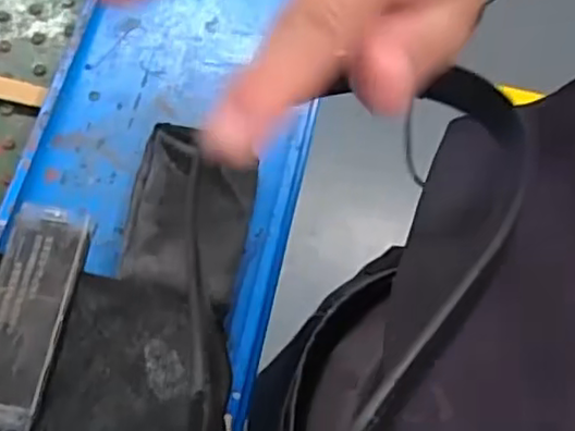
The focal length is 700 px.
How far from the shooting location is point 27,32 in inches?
23.17

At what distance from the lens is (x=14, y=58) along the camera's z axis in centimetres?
57.5

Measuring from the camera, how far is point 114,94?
21.85 inches

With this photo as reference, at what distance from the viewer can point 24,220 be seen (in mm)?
410

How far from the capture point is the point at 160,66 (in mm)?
571

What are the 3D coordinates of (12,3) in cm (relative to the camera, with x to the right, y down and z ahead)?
(-24.3, -18.7, 60.4)

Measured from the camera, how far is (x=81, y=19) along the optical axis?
1.974ft

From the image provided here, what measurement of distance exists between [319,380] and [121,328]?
0.406 ft

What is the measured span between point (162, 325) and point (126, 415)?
0.187ft

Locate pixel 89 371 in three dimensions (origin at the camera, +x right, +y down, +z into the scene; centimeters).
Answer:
(-11.4, 9.0, 39.1)

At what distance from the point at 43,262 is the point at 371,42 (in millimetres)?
290

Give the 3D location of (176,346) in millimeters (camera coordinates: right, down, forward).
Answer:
(-65, 77, 403)

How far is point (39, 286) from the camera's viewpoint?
1.284 feet

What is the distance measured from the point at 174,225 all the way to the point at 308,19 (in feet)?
1.100

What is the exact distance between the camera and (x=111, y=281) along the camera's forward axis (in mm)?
424

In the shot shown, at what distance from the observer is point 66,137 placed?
1.743 feet

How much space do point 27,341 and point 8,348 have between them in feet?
0.038
